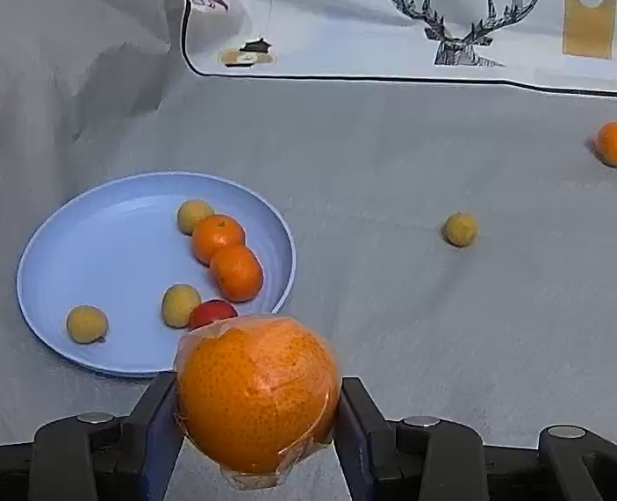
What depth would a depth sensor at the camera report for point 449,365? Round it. Around 16 in.
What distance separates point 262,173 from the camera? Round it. Around 22 in.
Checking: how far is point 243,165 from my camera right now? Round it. Around 22 in.
